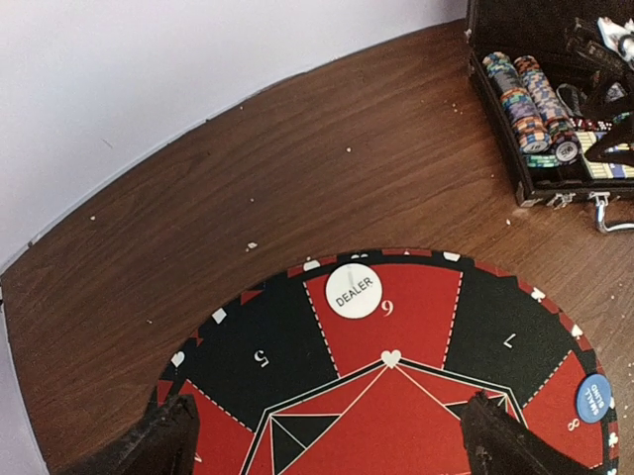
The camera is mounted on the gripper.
**Tell me how far into the scene pixel x=96, y=250 sits, measured from the camera. Report lengths in meters. No need to be exact. Use a full sentence.**
From where the picture was taken, pixel x=96, y=250 is about 0.32m away.

**camera to pixel x=510, y=457 distance pls
Report lengths in meters. No need to be exact. Use a full sentence.**
Pixel x=510, y=457 sits 0.06m from the camera.

**Quick one: depth of pixel x=288, y=87 in meters? No need to be exact. Use a full sentence.**
Measured from the camera, pixel x=288, y=87 is 0.37m away.

**In this picture, how far from the camera is pixel x=226, y=198 in meters? No need to be exact. Use a full sentence.**
The camera sees pixel x=226, y=198 at a depth of 0.33m.

**What's the 3D distance pixel x=510, y=457 to pixel x=80, y=452 in meters? No need to be exact. Use a full sentence.**
A straight line from pixel x=510, y=457 to pixel x=80, y=452 would be 0.40m long.

**Estimate the depth separation of pixel x=492, y=17 relative to pixel x=80, y=452. Report lengths in meters. No need to be exact. Use a full sentence.**
The camera's distance to pixel x=492, y=17 is greater than its distance to pixel x=80, y=452 by 0.06m.

